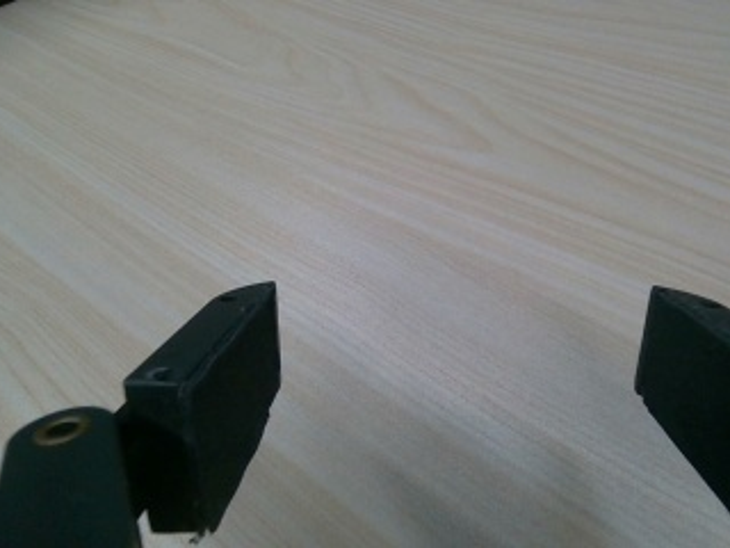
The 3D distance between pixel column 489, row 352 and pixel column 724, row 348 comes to 7.2 cm.
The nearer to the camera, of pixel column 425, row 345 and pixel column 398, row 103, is pixel column 425, row 345.
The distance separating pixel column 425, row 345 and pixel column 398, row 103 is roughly 11.6 cm.
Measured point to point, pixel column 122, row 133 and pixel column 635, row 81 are 22.1 cm apart.
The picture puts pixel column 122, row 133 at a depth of 21.7 cm.
